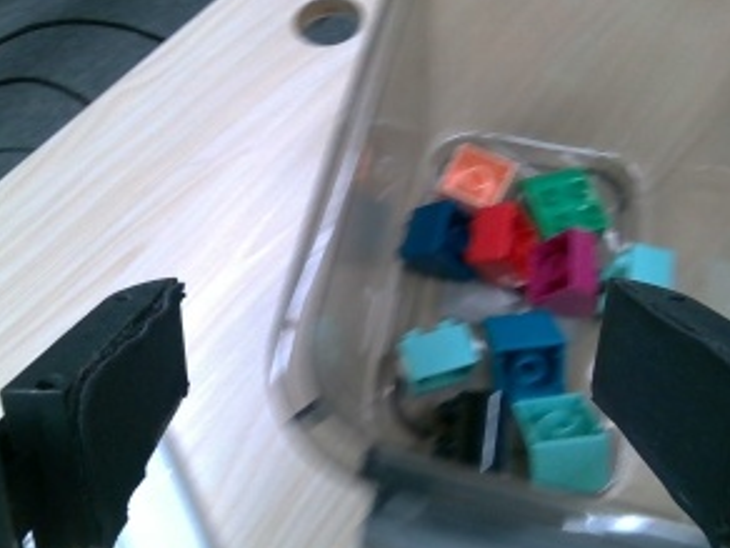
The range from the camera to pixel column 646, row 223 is 31 centimeters.
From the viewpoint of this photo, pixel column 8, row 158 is 114 centimeters away.
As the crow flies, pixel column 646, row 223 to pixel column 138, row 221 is 30 centimeters.
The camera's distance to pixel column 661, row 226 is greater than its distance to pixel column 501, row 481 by 17 centimeters.
